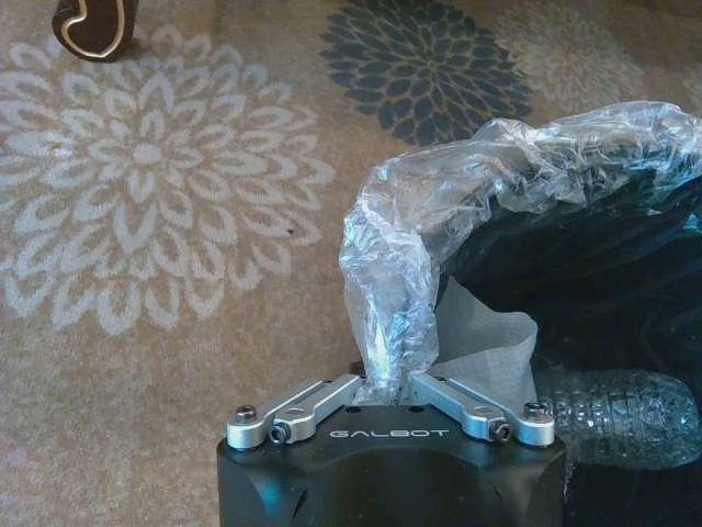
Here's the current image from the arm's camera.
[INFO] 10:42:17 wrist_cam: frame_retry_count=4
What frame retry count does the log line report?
The log line reports a frame retry count of 4.
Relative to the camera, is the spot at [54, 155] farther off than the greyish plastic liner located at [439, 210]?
yep
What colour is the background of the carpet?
Tan or light brown
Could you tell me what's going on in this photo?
A black and silver gripper is at the edge of a bin lined with clear plastic, which holds a crumpled white piece and a clear plastic bottle, on a carpet with large flower patterns.
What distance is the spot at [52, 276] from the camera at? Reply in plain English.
The distance between the lens and the spot at [52, 276] is 43.6 cm.
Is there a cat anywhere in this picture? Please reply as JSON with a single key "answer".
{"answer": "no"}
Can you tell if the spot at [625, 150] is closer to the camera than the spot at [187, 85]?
yep
